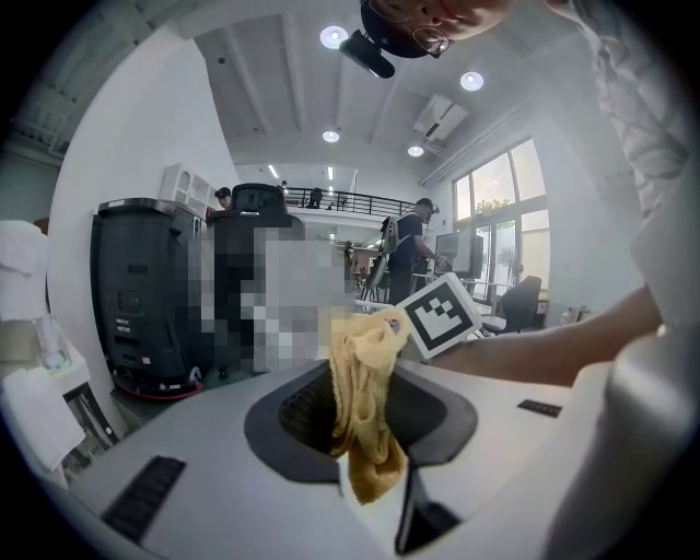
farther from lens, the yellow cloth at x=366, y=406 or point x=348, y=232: point x=348, y=232
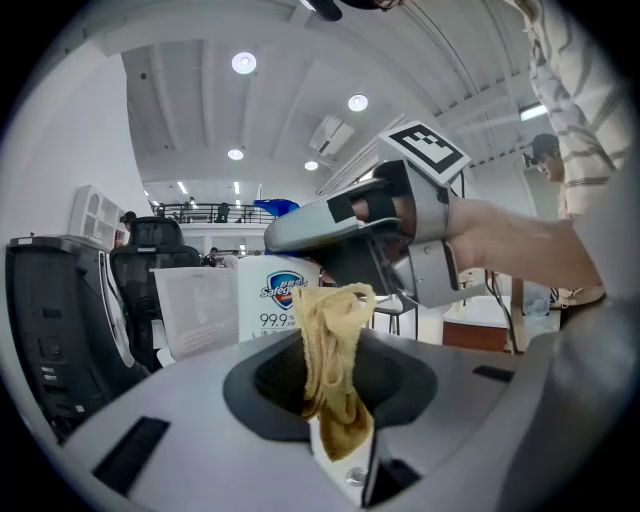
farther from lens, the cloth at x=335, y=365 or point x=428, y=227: point x=428, y=227
